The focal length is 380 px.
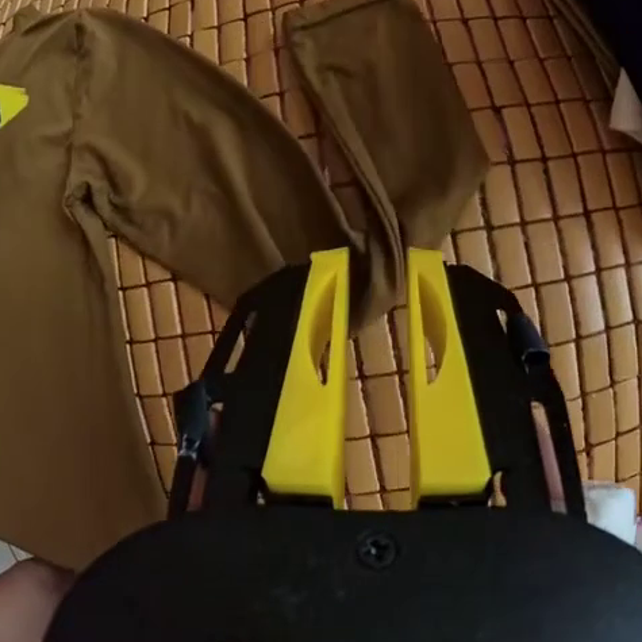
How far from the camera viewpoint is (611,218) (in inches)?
7.41

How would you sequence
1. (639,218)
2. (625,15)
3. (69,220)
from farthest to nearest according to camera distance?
(69,220) > (639,218) > (625,15)

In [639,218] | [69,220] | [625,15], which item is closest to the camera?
[625,15]

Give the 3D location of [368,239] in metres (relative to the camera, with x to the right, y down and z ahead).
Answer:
(0.027, -0.047, 0.216)

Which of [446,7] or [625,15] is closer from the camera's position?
[625,15]

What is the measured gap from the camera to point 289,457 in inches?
2.71

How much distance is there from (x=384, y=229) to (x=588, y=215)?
132 mm

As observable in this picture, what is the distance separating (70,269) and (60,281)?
16 millimetres

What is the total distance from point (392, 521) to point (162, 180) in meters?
0.258

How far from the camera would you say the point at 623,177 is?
0.182m

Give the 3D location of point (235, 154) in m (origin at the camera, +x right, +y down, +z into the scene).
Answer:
(-0.058, -0.106, 0.230)

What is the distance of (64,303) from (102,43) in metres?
0.221

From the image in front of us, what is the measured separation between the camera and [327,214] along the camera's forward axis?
220 mm

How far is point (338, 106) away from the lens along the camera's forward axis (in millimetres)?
212

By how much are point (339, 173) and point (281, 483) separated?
0.631 ft

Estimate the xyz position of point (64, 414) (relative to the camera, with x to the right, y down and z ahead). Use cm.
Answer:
(-21.4, 8.4, 28.0)

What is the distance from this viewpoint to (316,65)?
21.2cm

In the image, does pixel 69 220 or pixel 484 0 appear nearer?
pixel 484 0

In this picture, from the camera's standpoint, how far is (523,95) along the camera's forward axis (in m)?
0.190

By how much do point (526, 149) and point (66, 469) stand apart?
0.432 m

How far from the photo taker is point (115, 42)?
242 mm

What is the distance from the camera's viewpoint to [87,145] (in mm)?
255
